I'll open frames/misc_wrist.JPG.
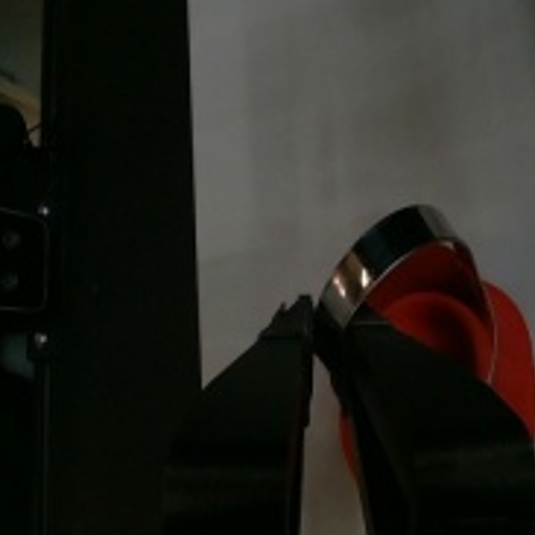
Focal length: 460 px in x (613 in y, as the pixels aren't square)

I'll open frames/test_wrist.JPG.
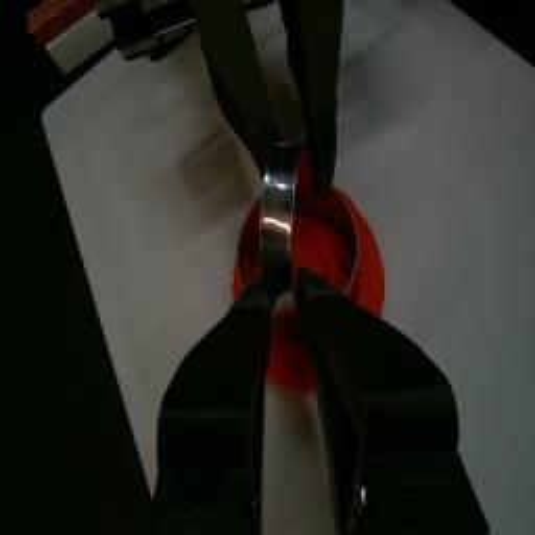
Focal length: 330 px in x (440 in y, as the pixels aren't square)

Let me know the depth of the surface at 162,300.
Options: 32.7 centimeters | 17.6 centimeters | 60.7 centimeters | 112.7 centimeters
17.6 centimeters
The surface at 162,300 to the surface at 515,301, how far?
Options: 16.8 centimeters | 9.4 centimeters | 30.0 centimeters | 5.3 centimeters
16.8 centimeters
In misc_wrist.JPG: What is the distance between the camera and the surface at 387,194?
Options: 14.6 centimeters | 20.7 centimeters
20.7 centimeters
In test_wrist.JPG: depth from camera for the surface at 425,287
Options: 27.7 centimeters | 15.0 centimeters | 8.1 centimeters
15.0 centimeters
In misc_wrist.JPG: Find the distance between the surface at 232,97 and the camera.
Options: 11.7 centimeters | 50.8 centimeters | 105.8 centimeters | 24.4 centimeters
24.4 centimeters
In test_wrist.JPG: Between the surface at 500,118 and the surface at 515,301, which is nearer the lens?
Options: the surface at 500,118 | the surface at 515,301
the surface at 515,301
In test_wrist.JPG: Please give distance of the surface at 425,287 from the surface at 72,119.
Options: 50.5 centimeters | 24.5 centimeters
24.5 centimeters
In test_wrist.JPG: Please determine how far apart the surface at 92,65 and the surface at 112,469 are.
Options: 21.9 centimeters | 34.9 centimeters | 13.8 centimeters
21.9 centimeters
